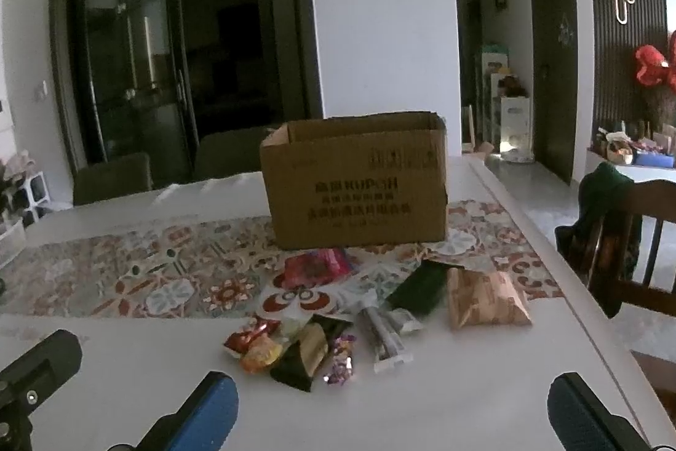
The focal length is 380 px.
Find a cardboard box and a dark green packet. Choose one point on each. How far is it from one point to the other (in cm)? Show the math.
Cardboard box: at (365, 180), depth ~ 45.1 cm
Dark green packet: at (423, 288), depth ~ 38.8 cm
Gap in the image plane ~ 14.2 cm
Depth gap = 45.1 - 38.8 = 6.3 cm
Total distance = sqrt(gap in the image plane**2 + depth gap**2) = sqrt(14.2**2 + 6.3**2) = 15.5 cm
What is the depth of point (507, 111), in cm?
337.8
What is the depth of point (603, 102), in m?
2.162
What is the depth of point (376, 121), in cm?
54.7
